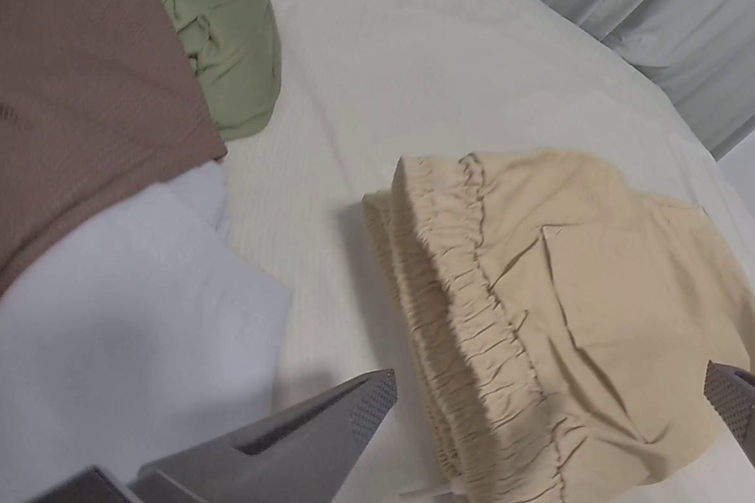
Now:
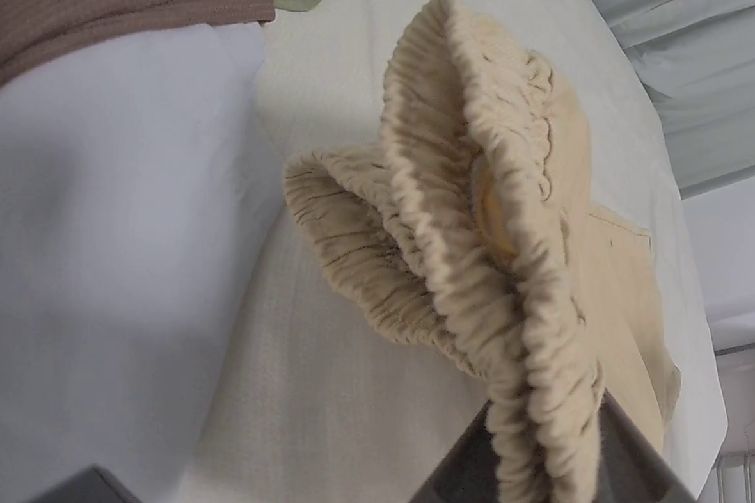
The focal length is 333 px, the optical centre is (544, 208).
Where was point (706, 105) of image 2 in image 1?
[702, 60]
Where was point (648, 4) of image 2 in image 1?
out of view
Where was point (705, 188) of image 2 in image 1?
[734, 141]
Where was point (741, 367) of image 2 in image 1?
out of view
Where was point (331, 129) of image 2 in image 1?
[314, 231]
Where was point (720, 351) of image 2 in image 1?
out of view
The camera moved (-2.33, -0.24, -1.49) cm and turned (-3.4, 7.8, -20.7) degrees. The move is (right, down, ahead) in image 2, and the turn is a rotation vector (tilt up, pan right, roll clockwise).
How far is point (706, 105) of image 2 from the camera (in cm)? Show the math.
Same point in image 1: (702, 60)
Lens distortion: too large to triangulate
Depth by eye ≈ 152.5 cm
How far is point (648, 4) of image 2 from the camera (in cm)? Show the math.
Same point in image 1: out of view, so can't triangulate
Depth by eye ≈ 112.3 cm
